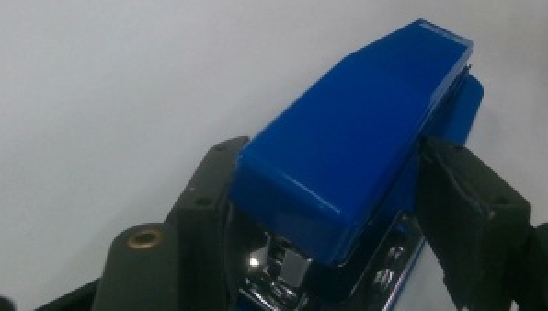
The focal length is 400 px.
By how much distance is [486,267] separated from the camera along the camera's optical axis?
0.225ft

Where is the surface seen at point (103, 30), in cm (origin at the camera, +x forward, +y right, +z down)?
(17.8, -7.5, -5.5)

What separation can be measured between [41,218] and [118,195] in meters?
0.02

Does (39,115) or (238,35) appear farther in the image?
(238,35)

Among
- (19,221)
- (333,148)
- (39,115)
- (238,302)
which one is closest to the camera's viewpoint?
(333,148)

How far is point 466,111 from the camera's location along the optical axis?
14.9 centimetres

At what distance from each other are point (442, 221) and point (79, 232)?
10.0 centimetres

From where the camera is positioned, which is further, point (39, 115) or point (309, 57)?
point (309, 57)

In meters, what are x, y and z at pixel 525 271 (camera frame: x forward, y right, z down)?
(0.064, 0.042, 0.019)

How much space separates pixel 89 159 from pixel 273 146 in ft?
0.31

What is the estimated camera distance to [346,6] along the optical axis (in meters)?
0.21

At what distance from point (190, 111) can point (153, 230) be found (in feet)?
0.30

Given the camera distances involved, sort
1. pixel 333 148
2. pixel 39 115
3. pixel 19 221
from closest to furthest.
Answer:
pixel 333 148 < pixel 19 221 < pixel 39 115

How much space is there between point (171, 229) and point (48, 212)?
7.4cm

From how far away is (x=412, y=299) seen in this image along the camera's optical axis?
116 mm

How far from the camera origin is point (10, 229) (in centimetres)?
11.9

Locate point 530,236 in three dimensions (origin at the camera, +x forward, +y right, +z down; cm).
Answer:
(6.5, 4.3, 1.4)

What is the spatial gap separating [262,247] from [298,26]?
0.452 feet

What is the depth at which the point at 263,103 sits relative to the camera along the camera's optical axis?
159 mm

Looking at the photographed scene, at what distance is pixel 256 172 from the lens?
0.206 ft

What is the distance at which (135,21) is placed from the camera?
0.18 m

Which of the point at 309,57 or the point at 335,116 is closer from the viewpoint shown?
the point at 335,116

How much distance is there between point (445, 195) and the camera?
3.08 inches
